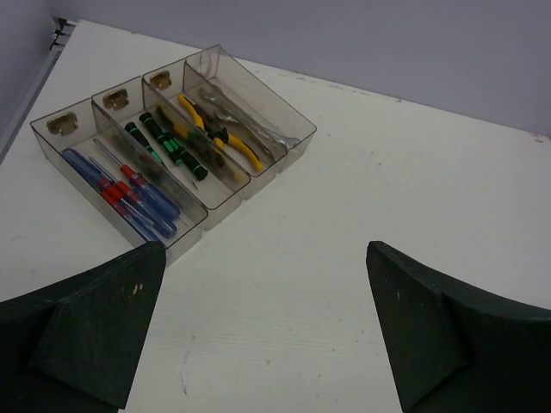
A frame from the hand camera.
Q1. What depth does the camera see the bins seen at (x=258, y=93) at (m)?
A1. Maybe 0.565 m.

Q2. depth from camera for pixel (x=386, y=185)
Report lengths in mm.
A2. Roughly 587 mm from the viewpoint.

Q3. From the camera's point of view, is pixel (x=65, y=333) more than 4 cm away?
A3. yes

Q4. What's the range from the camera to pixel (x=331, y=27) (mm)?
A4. 612 mm or so.

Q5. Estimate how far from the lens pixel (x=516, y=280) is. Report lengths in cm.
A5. Roughly 55.7 cm.

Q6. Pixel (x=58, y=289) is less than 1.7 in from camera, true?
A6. no

